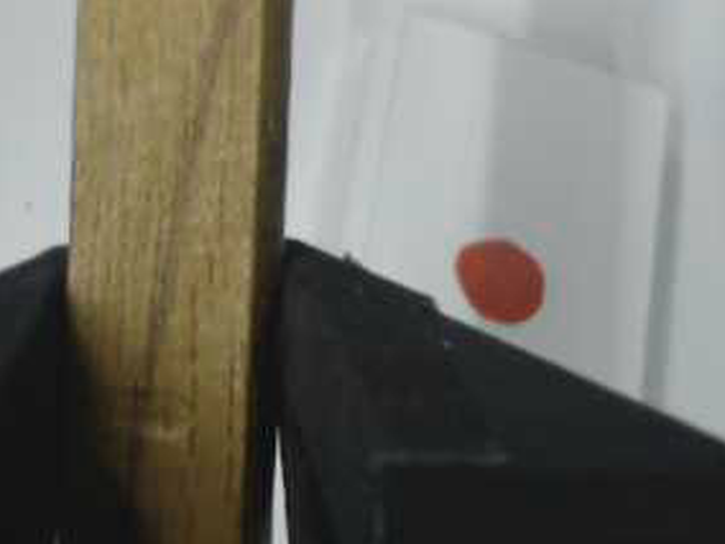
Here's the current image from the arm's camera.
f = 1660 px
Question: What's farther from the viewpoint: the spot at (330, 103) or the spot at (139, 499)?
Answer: spot at (330, 103)

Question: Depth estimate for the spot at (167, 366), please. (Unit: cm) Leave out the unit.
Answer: 12.6

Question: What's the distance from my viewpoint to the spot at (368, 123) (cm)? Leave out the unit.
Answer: 30.3

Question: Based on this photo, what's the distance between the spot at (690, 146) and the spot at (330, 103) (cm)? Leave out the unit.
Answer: 7.5

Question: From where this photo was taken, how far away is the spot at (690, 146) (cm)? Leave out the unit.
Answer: 33.7

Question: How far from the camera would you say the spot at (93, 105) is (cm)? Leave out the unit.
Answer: 12.7

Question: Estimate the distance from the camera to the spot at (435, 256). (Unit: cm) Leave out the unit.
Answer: 29.3

